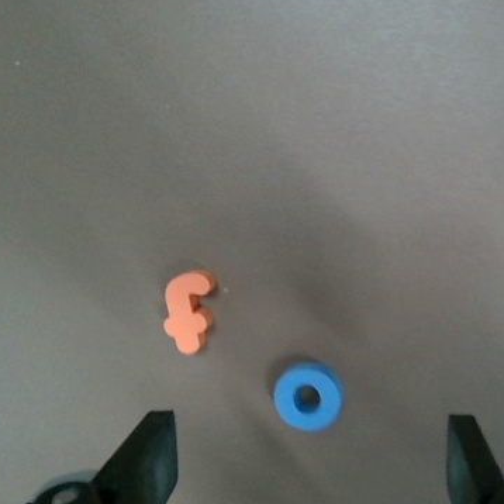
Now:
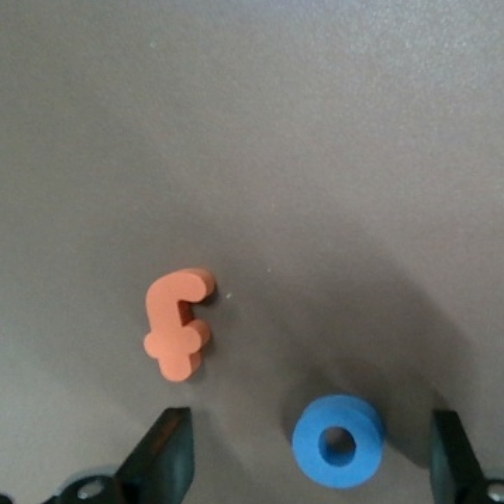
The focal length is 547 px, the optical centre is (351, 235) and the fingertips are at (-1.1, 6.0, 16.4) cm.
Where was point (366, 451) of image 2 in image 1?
[329, 402]
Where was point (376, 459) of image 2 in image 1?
[337, 408]
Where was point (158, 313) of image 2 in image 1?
[174, 303]
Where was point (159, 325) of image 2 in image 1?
[175, 312]
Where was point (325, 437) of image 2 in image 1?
[298, 393]
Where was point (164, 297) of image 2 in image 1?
[178, 292]
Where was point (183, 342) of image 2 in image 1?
[193, 325]
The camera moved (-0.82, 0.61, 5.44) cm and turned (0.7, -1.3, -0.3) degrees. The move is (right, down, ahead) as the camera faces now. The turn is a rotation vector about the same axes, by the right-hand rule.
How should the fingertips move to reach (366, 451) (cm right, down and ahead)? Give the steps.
In image 1: (329, 402)
Lens distortion: small
Corrected for the turn = (329, 402) rotated by (-0.7, 1.3, 0.3) degrees = (340, 409)
Disparity in y = 409 - 451 = -42 px
Pixels from centre = 409 - 235 = 174 px
Depth = (focal length * move down - pixels from centre * move ahead) / disparity = (547 * 0.61 - 174 * 5.44) / (-42) = (333.67 - 946.56) / (-42) = -612.89 / (-42) = 14.6 cm
Right of the camera = (x - centre x) * depth / focal length = (366 - 351) * 14.6 / 547 = 0.4 cm
Down from the camera = (y - centre y) * depth / focal length = (451 - 235) * 14.6 / 547 = 5.8 cm
Offset = (right, down, depth) - fingertips = (0.4, 5.8, 14.6) - (-1.1, 6.0, 16.4) = (1.5, -0.2, -1.8) cm
Between the fingers? yes
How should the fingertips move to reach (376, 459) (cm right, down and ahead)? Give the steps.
In image 1: (337, 408)
Lens distortion: small
Corrected for the turn = (337, 408) rotated by (-0.7, 1.3, 0.3) degrees = (348, 415)
Disparity in y = 415 - 459 = -44 px
Pixels from centre = 415 - 235 = 180 px
Depth = (focal length * move down - pixels from centre * move ahead) / disparity = (547 * 0.61 - 180 * 5.44) / (-44) = (333.67 - 979.2) / (-44) = -645.53 / (-44) = 14.7 cm
Right of the camera = (x - centre x) * depth / focal length = (376 - 351) * 14.7 / 547 = 0.7 cm
Down from the camera = (y - centre y) * depth / focal length = (459 - 235) * 14.7 / 547 = 6.0 cm
Offset = (right, down, depth) - fingertips = (0.7, 6.0, 14.7) - (-1.1, 6.0, 16.4) = (1.8, 0.0, -1.7) cm
Between the fingers? yes
